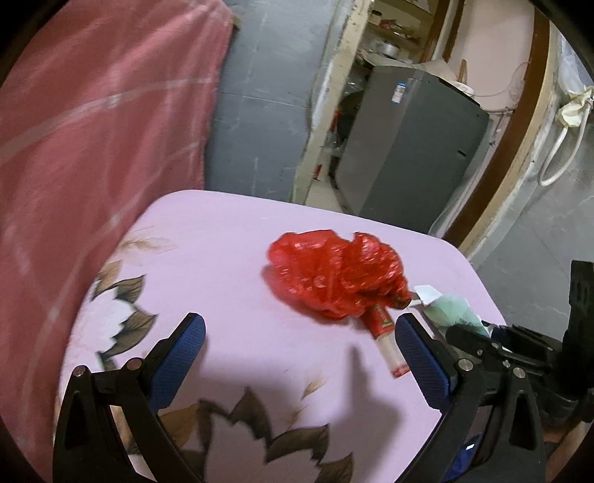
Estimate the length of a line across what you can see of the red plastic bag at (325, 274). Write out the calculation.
Actual size ≈ 8.7 cm
Edges: (278, 278), (402, 269)
Size in the image = √((402 - 278)² + (278 - 269)²) = 124 px
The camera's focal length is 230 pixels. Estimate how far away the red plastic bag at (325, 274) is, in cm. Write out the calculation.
Depth = focal length · actual size / size in the image = 230 · 8.7 / 124 = 16.1 cm
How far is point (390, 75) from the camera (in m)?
0.768
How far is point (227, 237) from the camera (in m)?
0.202
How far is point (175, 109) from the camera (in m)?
0.199
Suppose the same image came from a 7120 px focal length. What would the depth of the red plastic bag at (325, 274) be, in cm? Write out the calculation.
Depth = focal length · actual size / size in the image = 7120 · 8.7 / 124 = 499.5 cm
